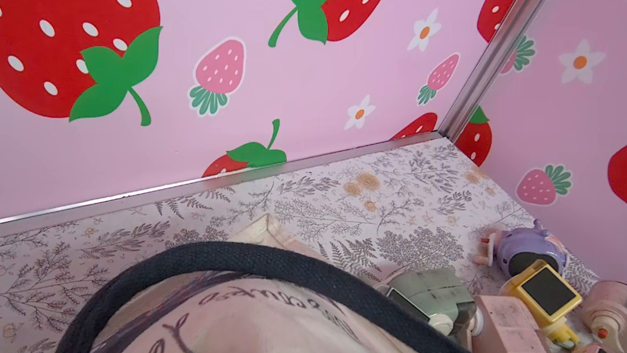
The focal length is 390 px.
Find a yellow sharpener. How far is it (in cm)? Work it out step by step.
Location: (539, 287)
Opposite edges: (535, 320), (570, 285)
Size in pixels = √((570 − 535)² + (320 − 285)²) = 49 px
Actual size ≈ 5.4 cm
Distance from the camera = focal length × actual size / size in pixels = 390 × 5.4 / 49 = 43.0 cm
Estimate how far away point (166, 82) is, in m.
0.44
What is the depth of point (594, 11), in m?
0.57
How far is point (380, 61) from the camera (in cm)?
57.9
